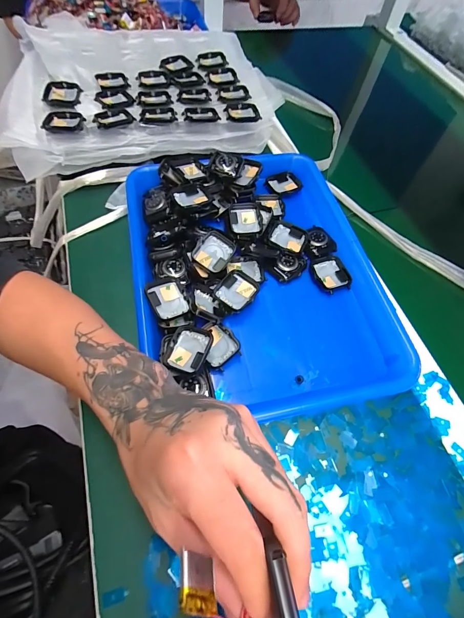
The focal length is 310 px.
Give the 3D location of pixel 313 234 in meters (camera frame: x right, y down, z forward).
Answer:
(0.096, -0.088, 0.369)

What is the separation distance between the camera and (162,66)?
0.478 metres

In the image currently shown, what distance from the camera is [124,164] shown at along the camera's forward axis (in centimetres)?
41.1

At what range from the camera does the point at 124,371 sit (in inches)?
8.48

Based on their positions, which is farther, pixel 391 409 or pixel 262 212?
pixel 262 212

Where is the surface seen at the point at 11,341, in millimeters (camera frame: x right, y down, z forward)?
(-184, 28, 260)

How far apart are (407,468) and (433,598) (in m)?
0.085

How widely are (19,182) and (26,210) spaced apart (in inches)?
20.07

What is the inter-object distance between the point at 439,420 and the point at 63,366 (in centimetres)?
32.8

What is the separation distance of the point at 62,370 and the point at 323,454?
0.224 m

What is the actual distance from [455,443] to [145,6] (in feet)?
2.575

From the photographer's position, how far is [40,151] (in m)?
0.381

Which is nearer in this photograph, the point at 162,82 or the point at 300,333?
the point at 300,333

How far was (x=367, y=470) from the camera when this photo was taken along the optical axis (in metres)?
0.266

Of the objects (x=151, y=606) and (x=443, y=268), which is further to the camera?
(x=443, y=268)

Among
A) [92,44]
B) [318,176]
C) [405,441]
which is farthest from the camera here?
[92,44]

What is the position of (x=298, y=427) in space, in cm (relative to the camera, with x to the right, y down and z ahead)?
(6.0, 10.7, 28.2)

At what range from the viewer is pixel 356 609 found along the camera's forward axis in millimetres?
222

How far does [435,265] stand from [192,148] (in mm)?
346

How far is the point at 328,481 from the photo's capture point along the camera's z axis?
261 millimetres

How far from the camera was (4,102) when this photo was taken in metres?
0.404

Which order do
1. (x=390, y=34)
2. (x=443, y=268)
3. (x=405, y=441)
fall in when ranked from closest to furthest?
(x=405, y=441), (x=443, y=268), (x=390, y=34)

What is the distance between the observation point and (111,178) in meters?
0.409
